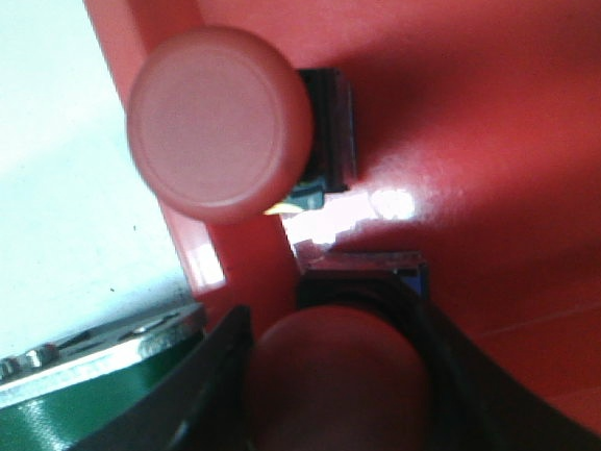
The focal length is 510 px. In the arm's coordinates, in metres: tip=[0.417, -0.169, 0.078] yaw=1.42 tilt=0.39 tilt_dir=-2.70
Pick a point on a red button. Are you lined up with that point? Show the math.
Red button: pixel (340, 394)
Spot straight below the gripper: (343, 345)
Offset right in the picture ≈ 0.006 m
Offset up in the picture ≈ 0.001 m
Picture right, in the arm's axes = (cos(yaw), sin(yaw)) = (cos(1.42), sin(1.42)) = (0.150, 0.989)
Picture up, in the arm's axes = (-sin(yaw), cos(yaw)) = (-0.989, 0.150)
Move = offset right × picture right + offset up × picture up = 0.006 × (0.150, 0.989) + 0.001 × (-0.989, 0.150) = (0.000, 0.006) m
Goal = tip + move = (0.417, -0.169) + (0.000, 0.006) = (0.417, -0.163) m
Distance to move = √(0.000² + 0.006²) = 0.006 m
Lined up (within 0.02 m)? 0.006 < 0.02, so yes
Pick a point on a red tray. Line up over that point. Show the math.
Red tray: pixel (500, 122)
Spot straight below the gripper: (343, 345)
Offset right in the picture ≈ 0.039 m
Offset up in the picture ≈ 0.054 m
Picture right, in the arm's axes = (cos(yaw), sin(yaw)) = (cos(1.42), sin(1.42)) = (0.150, 0.989)
Picture up, in the arm's axes = (-sin(yaw), cos(yaw)) = (-0.989, 0.150)
Move = offset right × picture right + offset up × picture up = 0.039 × (0.150, 0.989) + 0.054 × (-0.989, 0.150) = (-0.048, 0.047) m
Goal = tip + move = (0.417, -0.169) + (-0.048, 0.047) = (0.369, -0.122) m
Distance to move = √((-0.048)² + 0.047²) = 0.067 m
Lined up already (within 0.02 m)? 0.067 ≥ 0.02, so no
